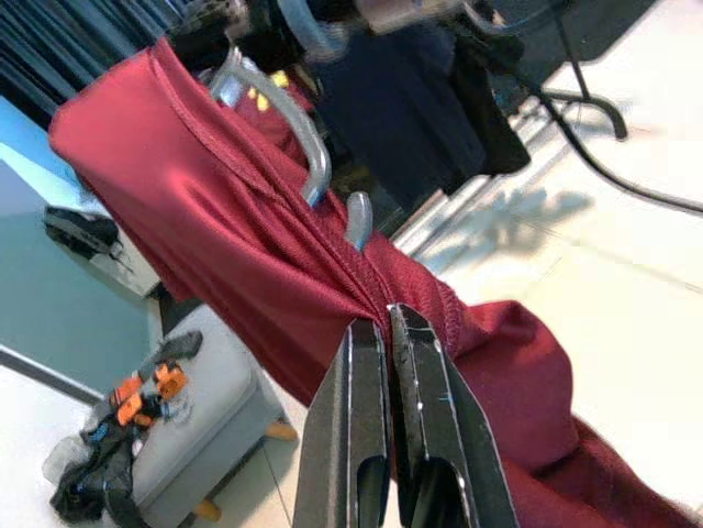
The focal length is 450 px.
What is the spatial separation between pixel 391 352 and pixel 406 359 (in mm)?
11

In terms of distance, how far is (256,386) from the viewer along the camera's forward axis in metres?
1.104

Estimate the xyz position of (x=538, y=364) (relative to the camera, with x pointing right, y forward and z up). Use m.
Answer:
(0.063, 0.151, -0.035)

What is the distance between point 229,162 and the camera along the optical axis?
0.141 m

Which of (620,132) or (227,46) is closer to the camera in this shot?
(227,46)

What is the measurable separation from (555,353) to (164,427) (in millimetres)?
1134

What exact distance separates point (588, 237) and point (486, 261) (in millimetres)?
276

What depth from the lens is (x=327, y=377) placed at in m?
0.082

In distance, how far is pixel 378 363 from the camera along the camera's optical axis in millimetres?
83

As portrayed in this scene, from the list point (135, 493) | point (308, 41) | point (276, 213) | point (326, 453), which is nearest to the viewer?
point (326, 453)

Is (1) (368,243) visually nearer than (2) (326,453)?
No

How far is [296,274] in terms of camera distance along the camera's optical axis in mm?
117

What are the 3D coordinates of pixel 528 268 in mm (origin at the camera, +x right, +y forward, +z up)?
(474, 1205, -20)

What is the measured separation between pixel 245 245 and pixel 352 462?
76 mm

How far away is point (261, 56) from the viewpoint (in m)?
0.280

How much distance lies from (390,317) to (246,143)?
80 millimetres

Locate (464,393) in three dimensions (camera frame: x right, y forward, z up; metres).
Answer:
(0.019, 0.076, -0.023)

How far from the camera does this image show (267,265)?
120 millimetres

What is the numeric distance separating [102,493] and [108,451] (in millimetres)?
93

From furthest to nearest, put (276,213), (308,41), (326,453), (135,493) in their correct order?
(135,493)
(308,41)
(276,213)
(326,453)

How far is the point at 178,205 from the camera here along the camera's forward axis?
14.0 cm

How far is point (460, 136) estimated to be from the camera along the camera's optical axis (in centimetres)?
114.5

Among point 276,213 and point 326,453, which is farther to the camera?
point 276,213
